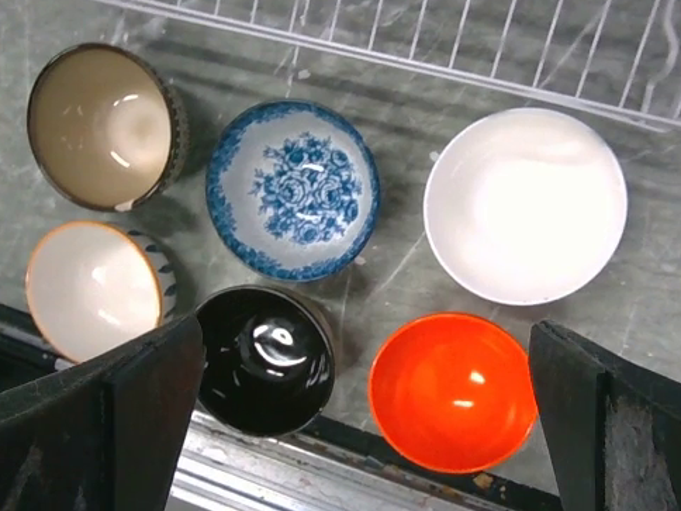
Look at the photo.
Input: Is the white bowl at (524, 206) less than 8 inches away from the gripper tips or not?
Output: No.
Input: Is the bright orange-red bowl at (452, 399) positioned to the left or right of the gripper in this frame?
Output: right
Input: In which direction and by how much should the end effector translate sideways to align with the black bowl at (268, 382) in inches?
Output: 3.5 to the left
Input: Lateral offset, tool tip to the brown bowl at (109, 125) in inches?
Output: 8.3 to the left
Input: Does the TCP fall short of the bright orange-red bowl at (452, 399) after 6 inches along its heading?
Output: No.
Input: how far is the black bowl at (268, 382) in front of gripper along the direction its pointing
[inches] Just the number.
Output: 4.6
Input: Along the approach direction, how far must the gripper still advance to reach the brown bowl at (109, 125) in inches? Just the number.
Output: 10.5
